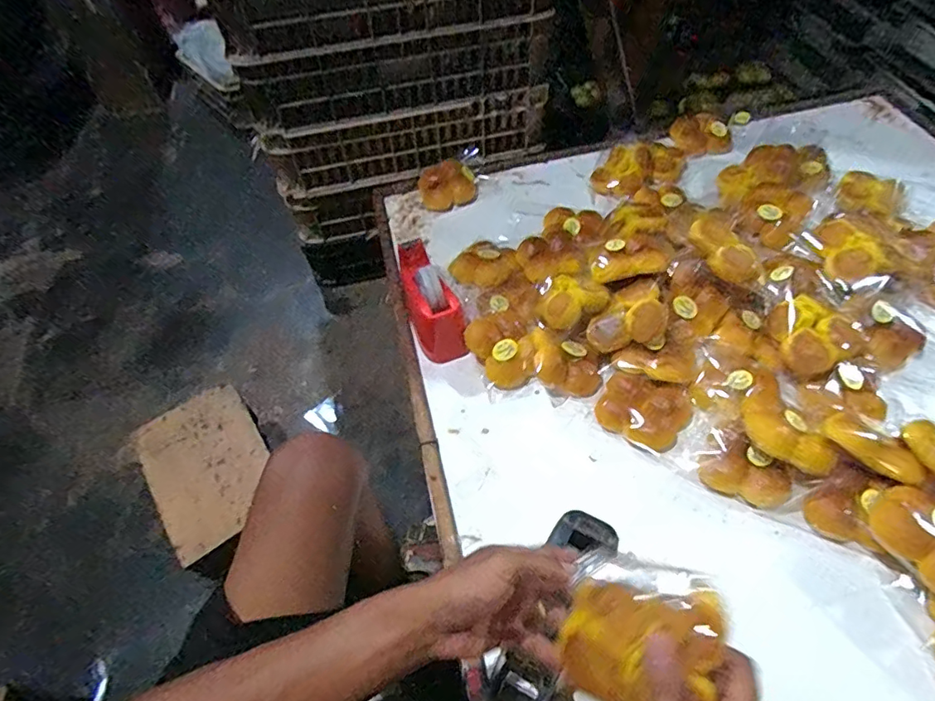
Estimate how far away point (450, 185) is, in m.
1.06
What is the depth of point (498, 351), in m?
0.78
